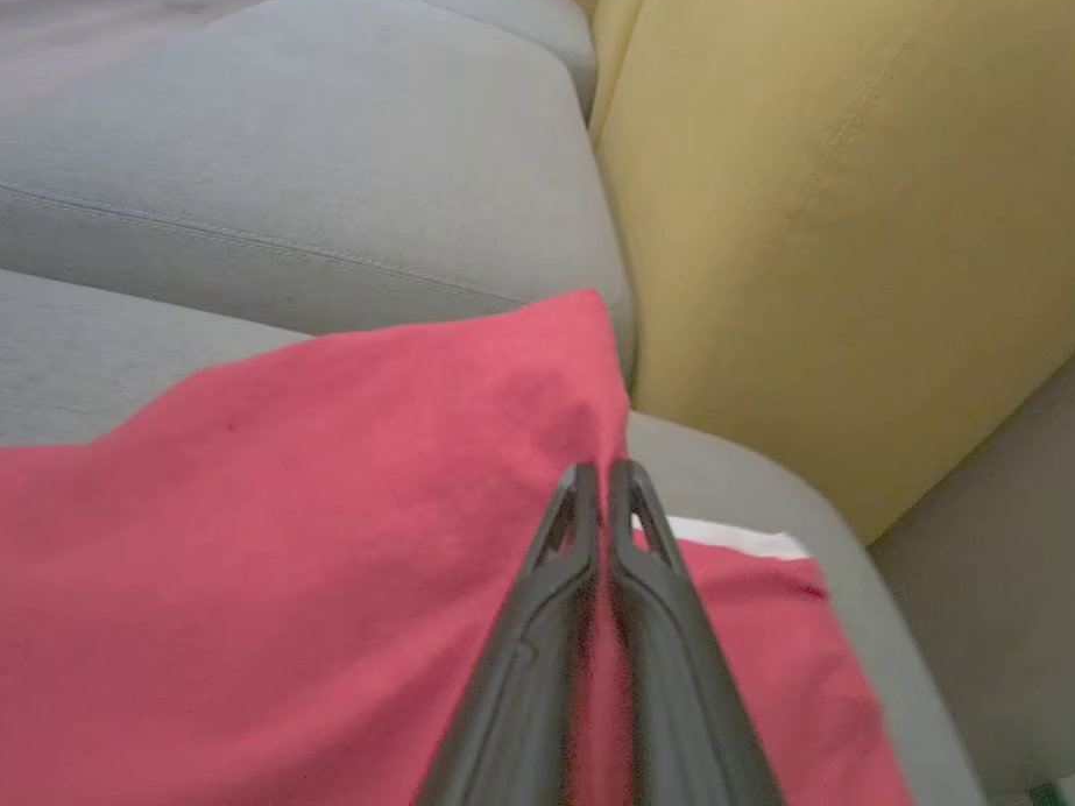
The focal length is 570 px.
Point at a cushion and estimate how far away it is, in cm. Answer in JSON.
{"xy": [318, 175], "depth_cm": 48.1}
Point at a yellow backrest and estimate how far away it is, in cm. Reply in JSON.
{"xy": [903, 140], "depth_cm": 34.6}
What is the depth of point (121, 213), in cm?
39.5
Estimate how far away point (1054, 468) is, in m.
0.433
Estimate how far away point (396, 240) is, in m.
0.470
